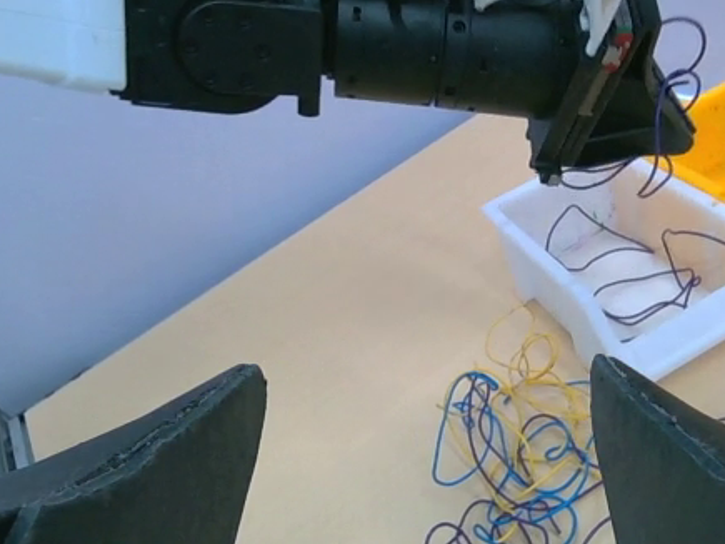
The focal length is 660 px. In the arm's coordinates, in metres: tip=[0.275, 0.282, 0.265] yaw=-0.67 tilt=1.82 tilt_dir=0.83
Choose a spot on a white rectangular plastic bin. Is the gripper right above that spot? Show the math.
White rectangular plastic bin: at (647, 336)
Spot straight below the gripper: below the picture
Gap right in the picture ~ 0.078 m
Gap up in the picture ~ 0.207 m
Picture right, in the arm's axes = (cos(yaw), sin(yaw)) = (cos(-0.67), sin(-0.67)) = (0.784, -0.621)
Picture up, in the arm's axes = (-sin(yaw), cos(yaw)) = (0.621, 0.784)
Move = gap right * picture right + gap up * picture up = 0.078 * (0.784, -0.621) + 0.207 * (0.621, 0.784) = (0.190, 0.114) m
Goal = tip + move = (0.275, 0.282) + (0.190, 0.114) = (0.465, 0.396) m
Length of the move = sqrt(0.190**2 + 0.114**2) = 0.222 m
Lined up (within 0.02 m)? 0.222 >= 0.02, so no
